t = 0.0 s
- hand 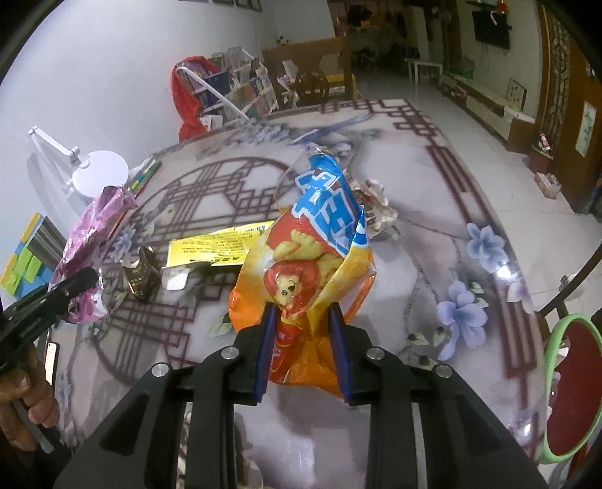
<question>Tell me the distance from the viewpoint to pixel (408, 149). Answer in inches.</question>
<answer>12.6 inches.</answer>
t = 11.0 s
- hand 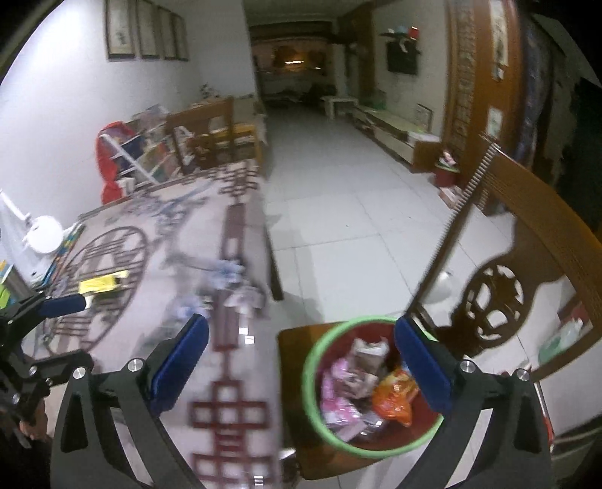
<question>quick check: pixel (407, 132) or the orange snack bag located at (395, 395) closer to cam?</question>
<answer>The orange snack bag located at (395, 395).</answer>
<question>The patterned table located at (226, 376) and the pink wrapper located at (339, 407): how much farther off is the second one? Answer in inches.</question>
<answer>3.4 inches.</answer>
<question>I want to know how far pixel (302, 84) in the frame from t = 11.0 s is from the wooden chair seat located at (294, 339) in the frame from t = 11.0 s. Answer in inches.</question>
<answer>220.4 inches.</answer>
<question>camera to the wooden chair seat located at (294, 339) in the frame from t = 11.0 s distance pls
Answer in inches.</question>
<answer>23.8 inches.</answer>
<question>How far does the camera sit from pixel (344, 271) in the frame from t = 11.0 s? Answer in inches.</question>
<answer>51.9 inches.</answer>
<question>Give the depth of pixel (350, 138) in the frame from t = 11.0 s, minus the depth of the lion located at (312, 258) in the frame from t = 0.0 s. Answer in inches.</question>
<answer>113.2 inches.</answer>
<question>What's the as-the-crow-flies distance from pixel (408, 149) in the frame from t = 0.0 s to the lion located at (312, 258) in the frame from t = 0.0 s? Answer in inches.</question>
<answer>12.6 inches.</answer>
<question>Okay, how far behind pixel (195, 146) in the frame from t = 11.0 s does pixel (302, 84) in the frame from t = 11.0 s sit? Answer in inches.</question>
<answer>127.4 inches.</answer>
